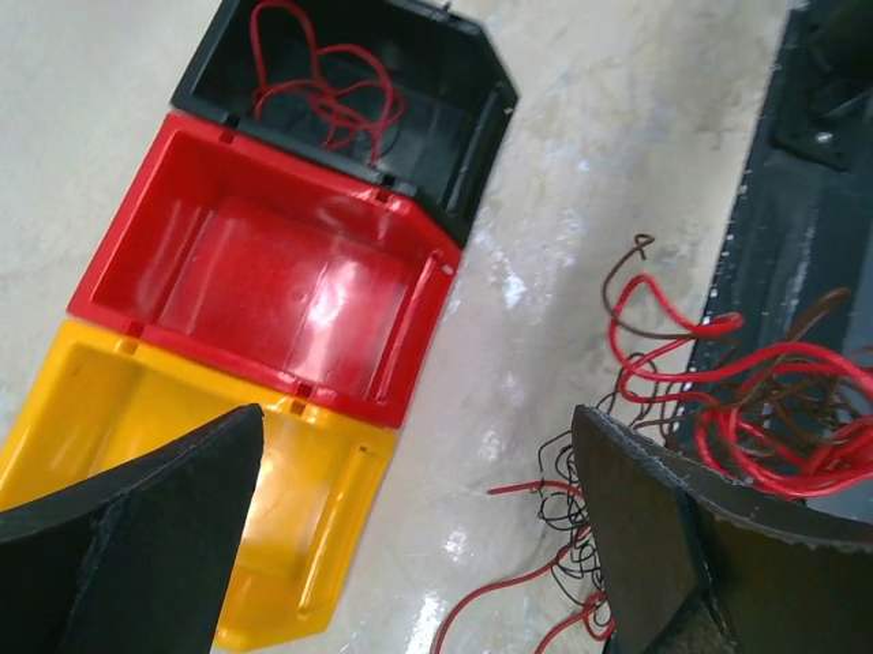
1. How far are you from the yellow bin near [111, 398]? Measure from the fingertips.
25.0 centimeters.
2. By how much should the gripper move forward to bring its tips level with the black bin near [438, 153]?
Still 26.8 centimeters.
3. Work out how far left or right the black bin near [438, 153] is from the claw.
Should be 0.5 centimeters to the right.
